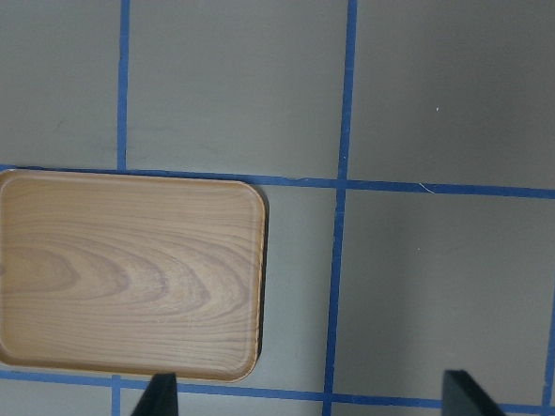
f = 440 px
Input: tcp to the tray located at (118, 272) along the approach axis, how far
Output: The gripper's remaining advance to be level with the tray is 33.0 cm.
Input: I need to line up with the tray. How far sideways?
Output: The left/right gap between the gripper fingers and the tray measures 19.0 cm to the left.
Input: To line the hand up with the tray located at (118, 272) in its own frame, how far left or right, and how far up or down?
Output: To line the gripper up with the tray located at (118, 272) in its own frame, it should move 19.0 cm to the left and 3.2 cm down.
